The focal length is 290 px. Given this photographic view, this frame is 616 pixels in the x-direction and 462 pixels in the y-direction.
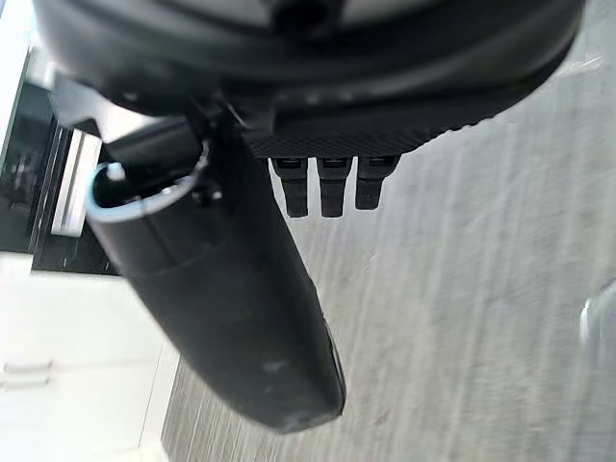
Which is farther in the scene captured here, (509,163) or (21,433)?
(21,433)

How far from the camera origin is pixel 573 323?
46.9 cm

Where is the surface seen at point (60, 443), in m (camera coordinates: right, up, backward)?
(-0.922, -0.762, -1.037)

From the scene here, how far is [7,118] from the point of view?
816 mm

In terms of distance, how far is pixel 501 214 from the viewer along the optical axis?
1.864 ft

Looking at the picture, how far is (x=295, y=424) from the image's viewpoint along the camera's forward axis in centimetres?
7.4

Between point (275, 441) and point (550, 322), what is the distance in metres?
0.784

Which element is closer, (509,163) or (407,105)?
(407,105)

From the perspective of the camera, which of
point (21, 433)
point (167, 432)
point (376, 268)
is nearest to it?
point (376, 268)

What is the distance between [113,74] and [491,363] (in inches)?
26.23

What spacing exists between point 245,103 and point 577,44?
76.4cm

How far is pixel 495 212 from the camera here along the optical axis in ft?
1.891

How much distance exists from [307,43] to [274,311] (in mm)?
46

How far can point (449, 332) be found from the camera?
595mm

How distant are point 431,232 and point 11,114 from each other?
1.202 m

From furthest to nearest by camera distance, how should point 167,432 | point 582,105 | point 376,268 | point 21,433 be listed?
point 167,432 > point 21,433 > point 376,268 > point 582,105

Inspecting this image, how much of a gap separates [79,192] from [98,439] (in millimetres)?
1019

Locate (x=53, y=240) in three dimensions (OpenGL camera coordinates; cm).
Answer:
(-64.9, -1.3, -72.7)

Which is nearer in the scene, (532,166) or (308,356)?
(308,356)

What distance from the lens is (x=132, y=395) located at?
3.927 feet

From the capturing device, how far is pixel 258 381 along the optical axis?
0.064 m

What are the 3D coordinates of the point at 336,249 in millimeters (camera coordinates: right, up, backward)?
(69, -43, -839)

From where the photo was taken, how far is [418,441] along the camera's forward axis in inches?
23.65
